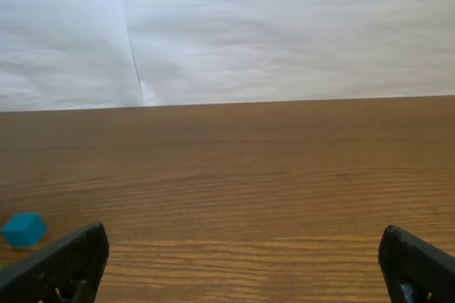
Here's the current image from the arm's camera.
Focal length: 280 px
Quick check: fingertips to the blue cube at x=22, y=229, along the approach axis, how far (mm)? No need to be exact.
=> 151
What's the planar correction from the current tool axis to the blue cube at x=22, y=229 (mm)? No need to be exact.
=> left: 243 and down: 146
